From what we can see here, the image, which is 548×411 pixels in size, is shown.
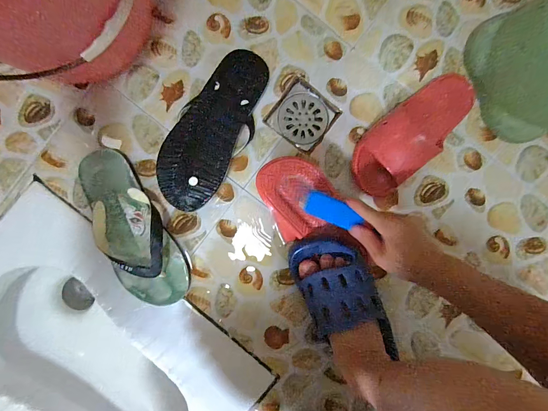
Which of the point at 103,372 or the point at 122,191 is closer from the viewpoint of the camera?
the point at 122,191

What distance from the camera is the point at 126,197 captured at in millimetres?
491

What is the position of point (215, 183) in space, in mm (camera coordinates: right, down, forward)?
(-92, -34, 481)

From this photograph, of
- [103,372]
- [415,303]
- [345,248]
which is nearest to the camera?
[345,248]

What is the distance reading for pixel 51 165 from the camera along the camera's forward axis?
505 mm

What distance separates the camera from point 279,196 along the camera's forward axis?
46.9 centimetres

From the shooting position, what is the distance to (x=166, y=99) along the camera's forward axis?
20.03 inches

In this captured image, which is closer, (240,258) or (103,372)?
(240,258)

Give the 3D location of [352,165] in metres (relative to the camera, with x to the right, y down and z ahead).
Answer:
(0.129, -0.065, 0.500)

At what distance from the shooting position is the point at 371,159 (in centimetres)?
48.6

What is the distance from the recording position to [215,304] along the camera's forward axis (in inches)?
20.34

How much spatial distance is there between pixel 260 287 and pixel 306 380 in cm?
17.5

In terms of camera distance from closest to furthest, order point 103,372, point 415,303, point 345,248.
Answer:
point 345,248 → point 415,303 → point 103,372

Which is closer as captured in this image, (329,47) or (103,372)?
(329,47)

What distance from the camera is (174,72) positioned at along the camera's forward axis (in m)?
0.507

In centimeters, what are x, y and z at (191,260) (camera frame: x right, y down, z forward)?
(-13.9, 9.3, 51.4)

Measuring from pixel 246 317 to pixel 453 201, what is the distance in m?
0.403

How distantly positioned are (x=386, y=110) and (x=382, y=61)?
8.2 cm

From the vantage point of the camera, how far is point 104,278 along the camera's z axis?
0.503 metres

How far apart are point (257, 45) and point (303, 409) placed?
2.027 feet

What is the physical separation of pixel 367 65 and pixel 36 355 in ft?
2.731

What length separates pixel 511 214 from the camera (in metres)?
0.514

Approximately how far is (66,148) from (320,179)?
41.8cm
